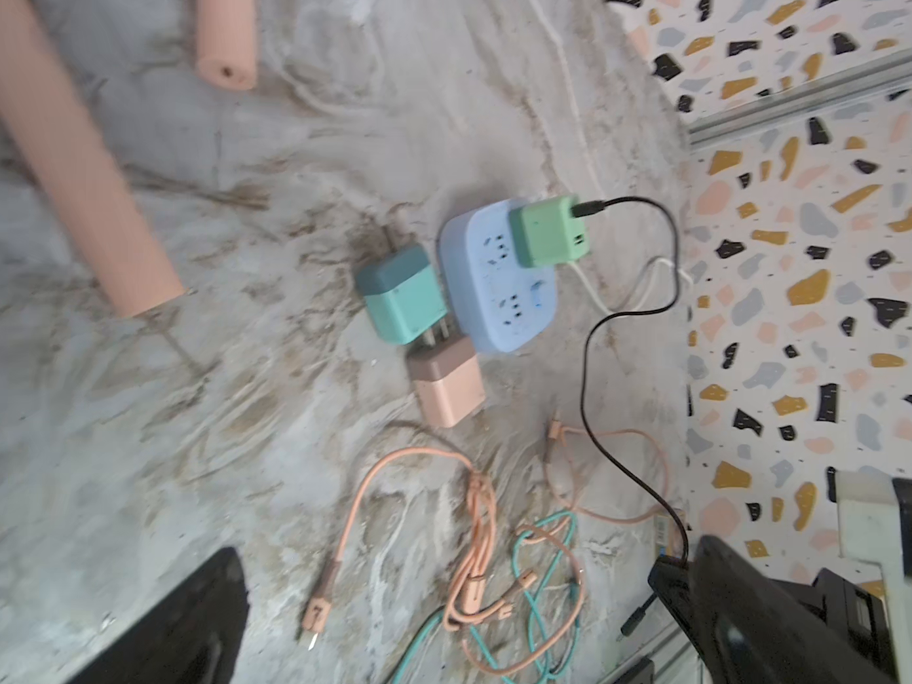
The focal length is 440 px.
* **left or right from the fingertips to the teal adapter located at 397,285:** Left
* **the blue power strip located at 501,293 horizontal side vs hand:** Right
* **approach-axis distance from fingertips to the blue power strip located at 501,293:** 220 millimeters
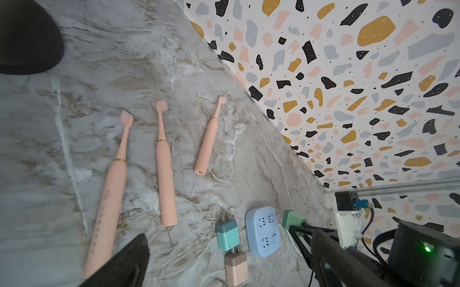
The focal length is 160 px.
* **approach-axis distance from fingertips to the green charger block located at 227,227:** 156 millimeters
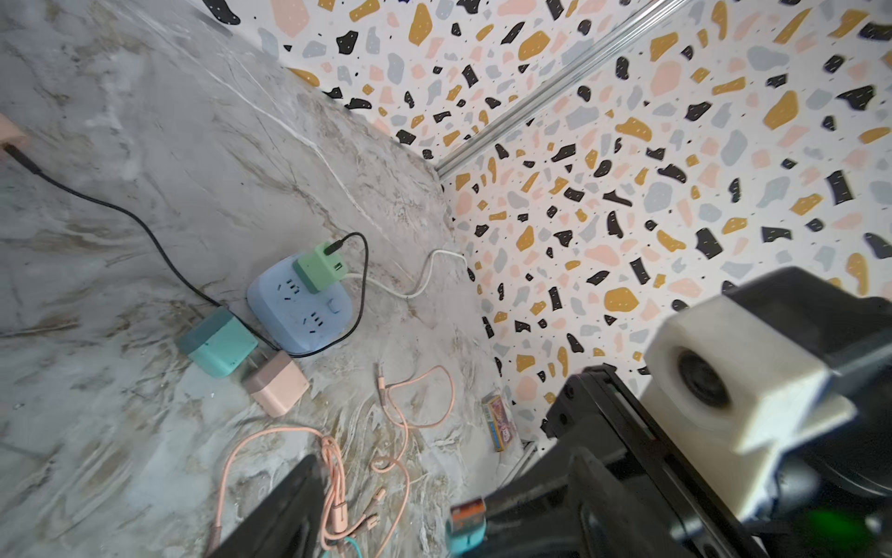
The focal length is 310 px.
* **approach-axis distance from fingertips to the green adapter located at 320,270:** 242 millimeters
